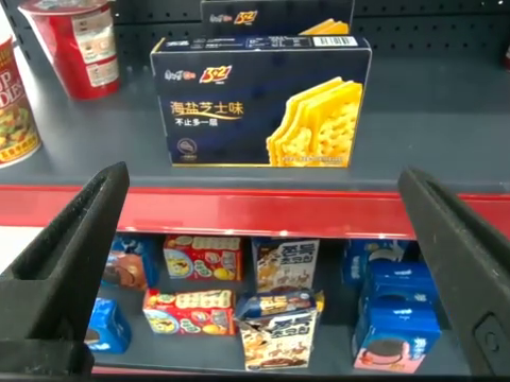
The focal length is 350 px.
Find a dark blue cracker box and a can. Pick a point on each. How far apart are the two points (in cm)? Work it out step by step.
Dark blue cracker box: pixel (234, 17), depth ≈ 37.7 cm
Can: pixel (71, 22), depth ≈ 37.7 cm
Gap in the image plane ≈ 17.7 cm
Depth gap = 37.7 - 37.7 = 0.0 cm
Distance = sqrt(gap in the image plane^2 + depth gap^2) = sqrt(17.7^2 + 0.0^2) = 17.7 cm
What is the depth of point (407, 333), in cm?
49.6
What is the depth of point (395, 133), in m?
0.34
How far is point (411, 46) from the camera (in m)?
0.47
